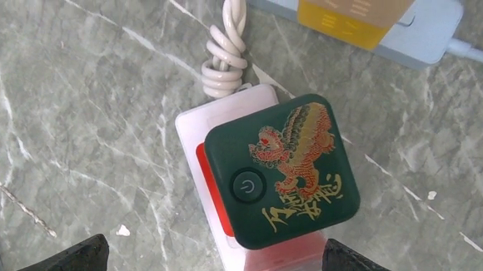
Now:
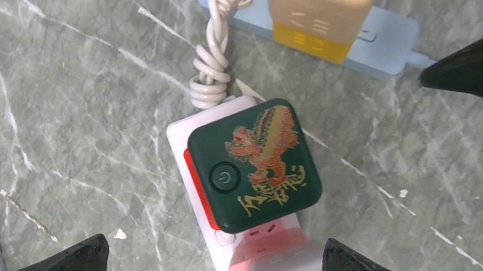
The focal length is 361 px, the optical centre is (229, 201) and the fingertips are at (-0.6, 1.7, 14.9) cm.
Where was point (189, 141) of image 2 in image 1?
[206, 141]
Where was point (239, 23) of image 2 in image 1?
[258, 2]
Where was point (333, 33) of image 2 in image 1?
[373, 16]
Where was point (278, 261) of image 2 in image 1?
out of view
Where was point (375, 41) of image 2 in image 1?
[412, 25]
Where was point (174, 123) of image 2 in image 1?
[184, 113]
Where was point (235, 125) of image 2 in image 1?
[261, 124]
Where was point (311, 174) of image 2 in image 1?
[349, 185]
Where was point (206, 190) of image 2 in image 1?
[225, 198]
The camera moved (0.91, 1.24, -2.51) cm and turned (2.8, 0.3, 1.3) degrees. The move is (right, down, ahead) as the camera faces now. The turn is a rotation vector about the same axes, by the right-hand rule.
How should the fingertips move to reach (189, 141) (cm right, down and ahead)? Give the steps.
Match in image 1: (206, 141)
Lens distortion: small
Corrected for the turn = (206, 141) rotated by (-2.8, -0.3, -1.3) degrees = (203, 160)
Shift in y = 160 - 141 = 19 px
Pixels from centre = 160 - 201 = -41 px
Depth = (focal length * move down - pixels from centre * move ahead) / shift = (361 * 1.24 - (-41) * (-2.51)) / 19 = (447.64 - 102.91) / 19 = 344.73 / 19 = 18.1 cm
Right of the camera = (x - centre x) * depth / focal length = (189 - 229) * 18.1 / 361 = -2.0 cm
Down from the camera = (y - centre y) * depth / focal length = (141 - 201) * 18.1 / 361 = -3.0 cm
From the fingertips = (right, down, depth) - fingertips = (-2.0, -3.0, 18.1) - (-0.6, 1.7, 14.9) = (-1.4, -4.7, 3.2) cm
Would the fingertips close on that exact spot? no
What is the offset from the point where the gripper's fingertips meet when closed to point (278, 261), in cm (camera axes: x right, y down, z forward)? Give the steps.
Match in image 1: out of view, so can't triangulate
Estimated depth: about 19.7 cm
Right of the camera = (x - centre x) * depth / focal length = (278 - 229) * 19.7 / 361 = 2.7 cm
Down from the camera = (y - centre y) * depth / focal length = (261 - 201) * 19.7 / 361 = 3.3 cm
From the fingertips = (right, down, depth) - fingertips = (2.7, 3.3, 19.7) - (-0.6, 1.7, 14.9) = (3.3, 1.6, 4.8) cm
Would the fingertips close on that exact spot? no
